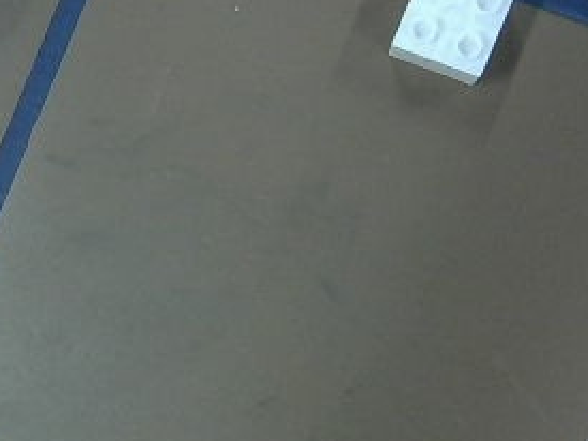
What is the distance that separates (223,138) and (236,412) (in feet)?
0.333

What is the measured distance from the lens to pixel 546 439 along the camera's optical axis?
14.29 inches

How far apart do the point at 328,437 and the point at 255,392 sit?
31mm

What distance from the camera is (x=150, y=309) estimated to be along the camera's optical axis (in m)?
0.368

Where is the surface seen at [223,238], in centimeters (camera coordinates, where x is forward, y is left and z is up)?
(36.8, 2.6, -0.7)

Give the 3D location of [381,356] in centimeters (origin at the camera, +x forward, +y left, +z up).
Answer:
(36.5, -3.1, -4.9)

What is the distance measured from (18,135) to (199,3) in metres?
0.085

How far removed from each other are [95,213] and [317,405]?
10.9cm

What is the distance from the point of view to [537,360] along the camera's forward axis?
0.364 m

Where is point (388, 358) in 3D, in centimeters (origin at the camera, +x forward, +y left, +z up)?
(36.5, -3.3, -5.0)

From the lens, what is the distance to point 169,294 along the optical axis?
36.8 centimetres

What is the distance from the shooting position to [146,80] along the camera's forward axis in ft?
1.219

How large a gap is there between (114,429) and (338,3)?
17.8cm

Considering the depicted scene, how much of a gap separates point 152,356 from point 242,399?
37 millimetres

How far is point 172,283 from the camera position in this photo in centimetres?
36.8

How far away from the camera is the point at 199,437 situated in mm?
366

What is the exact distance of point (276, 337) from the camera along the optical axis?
367 millimetres

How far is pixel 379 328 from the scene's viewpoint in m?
0.366
